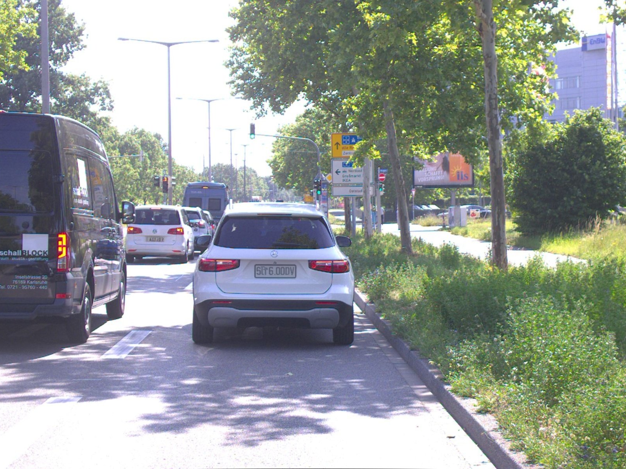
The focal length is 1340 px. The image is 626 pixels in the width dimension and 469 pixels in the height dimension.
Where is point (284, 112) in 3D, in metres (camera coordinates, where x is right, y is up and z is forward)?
(-1.38, 5.87, 64.99)

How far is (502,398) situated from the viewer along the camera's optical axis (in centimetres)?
955

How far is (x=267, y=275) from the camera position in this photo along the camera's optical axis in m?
14.3

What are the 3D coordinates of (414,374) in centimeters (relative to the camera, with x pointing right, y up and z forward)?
(96, -132, 1268)

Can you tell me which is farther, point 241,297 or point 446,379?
point 241,297

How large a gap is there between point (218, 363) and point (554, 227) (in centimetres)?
4031

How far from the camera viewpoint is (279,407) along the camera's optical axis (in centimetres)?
1051

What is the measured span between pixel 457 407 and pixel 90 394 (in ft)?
10.1

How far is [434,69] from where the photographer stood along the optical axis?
32658 millimetres

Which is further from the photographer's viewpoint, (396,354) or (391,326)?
(391,326)

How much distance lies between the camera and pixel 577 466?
251 inches

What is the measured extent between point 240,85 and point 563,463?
57.7 meters

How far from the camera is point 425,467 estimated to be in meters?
8.00

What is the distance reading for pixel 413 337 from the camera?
14.7 m

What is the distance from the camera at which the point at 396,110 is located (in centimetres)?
3422

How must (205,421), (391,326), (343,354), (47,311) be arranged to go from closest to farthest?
(205,421) → (47,311) → (343,354) → (391,326)

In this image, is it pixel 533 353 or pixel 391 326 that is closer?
pixel 533 353

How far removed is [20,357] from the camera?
1379 centimetres

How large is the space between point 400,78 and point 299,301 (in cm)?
2034

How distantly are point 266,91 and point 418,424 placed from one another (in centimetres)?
5374

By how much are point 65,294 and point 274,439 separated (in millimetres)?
5302

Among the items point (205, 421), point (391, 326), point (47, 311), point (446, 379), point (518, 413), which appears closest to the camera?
point (518, 413)

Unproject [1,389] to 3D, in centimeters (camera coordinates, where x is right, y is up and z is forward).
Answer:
(-265, -131, 1140)
